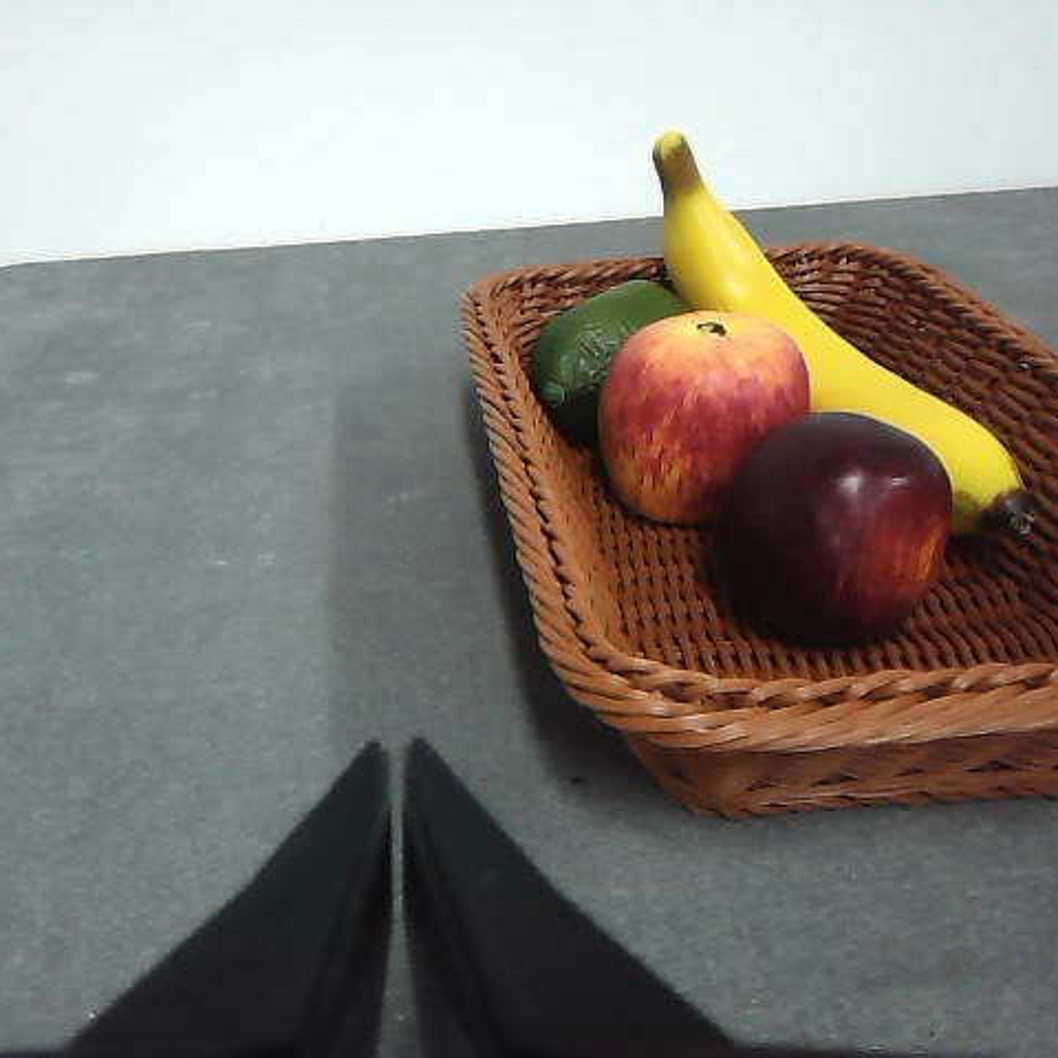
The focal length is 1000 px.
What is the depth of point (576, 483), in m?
0.376
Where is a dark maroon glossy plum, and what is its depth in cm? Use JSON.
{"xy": [834, 525], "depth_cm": 26.8}
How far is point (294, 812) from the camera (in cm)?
26.9
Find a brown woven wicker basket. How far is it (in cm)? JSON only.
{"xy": [710, 719], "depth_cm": 21.0}
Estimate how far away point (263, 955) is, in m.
0.077
